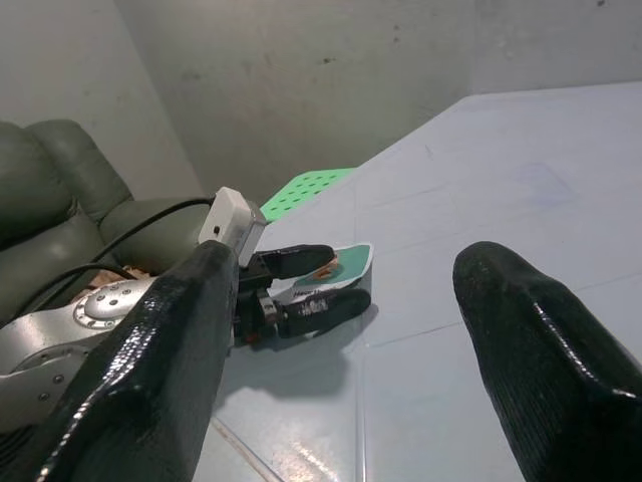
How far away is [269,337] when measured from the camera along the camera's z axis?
0.326 metres

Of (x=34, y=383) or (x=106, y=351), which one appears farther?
(x=34, y=383)

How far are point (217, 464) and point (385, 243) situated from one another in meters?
0.242

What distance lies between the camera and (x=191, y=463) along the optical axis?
7.1 centimetres

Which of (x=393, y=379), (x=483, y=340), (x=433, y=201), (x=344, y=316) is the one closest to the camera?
(x=483, y=340)

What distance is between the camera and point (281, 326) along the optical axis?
11.74 inches

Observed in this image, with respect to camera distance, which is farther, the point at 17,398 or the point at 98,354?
the point at 17,398

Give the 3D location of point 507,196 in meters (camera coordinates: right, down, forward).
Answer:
(0.191, -0.040, 0.416)

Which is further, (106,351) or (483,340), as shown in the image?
(483,340)

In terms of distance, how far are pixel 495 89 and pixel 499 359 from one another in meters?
0.877

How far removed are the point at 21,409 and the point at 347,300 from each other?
8.38 inches

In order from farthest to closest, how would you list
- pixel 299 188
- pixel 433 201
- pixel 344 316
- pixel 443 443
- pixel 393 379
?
1. pixel 299 188
2. pixel 433 201
3. pixel 344 316
4. pixel 393 379
5. pixel 443 443

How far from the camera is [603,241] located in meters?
0.315

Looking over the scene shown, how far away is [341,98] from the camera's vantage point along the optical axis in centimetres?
99.5

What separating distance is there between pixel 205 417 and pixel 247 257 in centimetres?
22.3

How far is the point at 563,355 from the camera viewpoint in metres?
0.061

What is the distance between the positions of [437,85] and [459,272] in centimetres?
85.5

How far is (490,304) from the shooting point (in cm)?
8.3

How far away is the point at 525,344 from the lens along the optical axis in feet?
0.228

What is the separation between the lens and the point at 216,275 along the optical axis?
8.3 cm

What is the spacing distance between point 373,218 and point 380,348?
197mm

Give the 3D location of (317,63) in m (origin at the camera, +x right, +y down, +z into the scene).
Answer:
(-0.012, -0.420, 0.990)

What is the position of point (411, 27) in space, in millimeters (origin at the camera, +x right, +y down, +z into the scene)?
(187, -434, 843)
